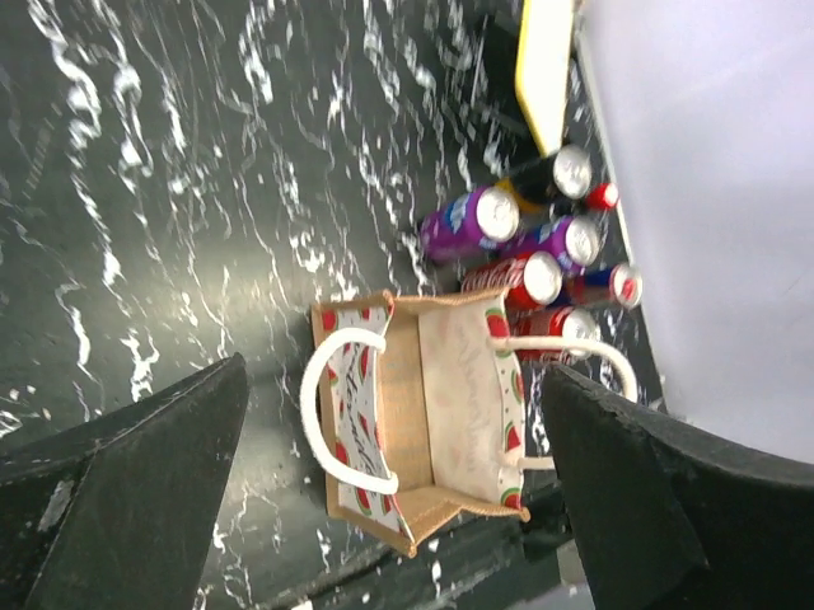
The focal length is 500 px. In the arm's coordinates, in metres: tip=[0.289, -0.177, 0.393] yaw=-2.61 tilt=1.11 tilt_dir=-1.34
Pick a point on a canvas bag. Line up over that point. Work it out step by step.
Canvas bag: at (420, 441)
Going straight down, the gripper lands at: (197, 381)
Offset right in the image ≈ 0.245 m
Offset up in the image ≈ -0.066 m
Image right, in the arm's axes = (cos(yaw), sin(yaw)) = (cos(-2.61), sin(-2.61)) = (-0.862, -0.507)
Image up, in the arm's axes = (-sin(yaw), cos(yaw)) = (0.507, -0.862)
Move = offset right × image right + offset up × image up = 0.245 × (-0.862, -0.507) + (-0.066) × (0.507, -0.862) = (-0.245, -0.067) m
Target = tip + move = (0.289, -0.177) + (-0.245, -0.067) = (0.044, -0.244) m
Distance to move = √((-0.245)² + (-0.067)²) = 0.254 m
Lined up before the move (within 0.02 m)? 0.254 ≥ 0.02, so no
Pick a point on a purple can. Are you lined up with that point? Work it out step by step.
Purple can: at (481, 219)
Going straight down, the gripper lands at: (197, 381)
Offset right in the image ≈ 0.245 m
Offset up in the image ≈ 0.166 m
Image right, in the arm's axes = (cos(yaw), sin(yaw)) = (cos(-2.61), sin(-2.61)) = (-0.862, -0.507)
Image up, in the arm's axes = (-sin(yaw), cos(yaw)) = (0.507, -0.862)
Move = offset right × image right + offset up × image up = 0.245 × (-0.862, -0.507) + 0.166 × (0.507, -0.862) = (-0.127, -0.267) m
Target = tip + move = (0.289, -0.177) + (-0.127, -0.267) = (0.162, -0.444) m
Distance to move = √((-0.127)² + (-0.267)²) = 0.296 m
Lined up (within 0.02 m)? 0.296 ≥ 0.02, so no
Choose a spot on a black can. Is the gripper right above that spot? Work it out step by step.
Black can: at (557, 178)
Going straight down, the gripper lands at: (197, 381)
Offset right in the image ≈ 0.321 m
Offset up in the image ≈ 0.214 m
Image right, in the arm's axes = (cos(yaw), sin(yaw)) = (cos(-2.61), sin(-2.61)) = (-0.862, -0.507)
Image up, in the arm's axes = (-sin(yaw), cos(yaw)) = (0.507, -0.862)
Move = offset right × image right + offset up × image up = 0.321 × (-0.862, -0.507) + 0.214 × (0.507, -0.862) = (-0.168, -0.347) m
Target = tip + move = (0.289, -0.177) + (-0.168, -0.347) = (0.121, -0.524) m
Distance to move = √((-0.168)² + (-0.347)²) = 0.386 m
Lined up (within 0.02 m)? 0.386 ≥ 0.02, so no
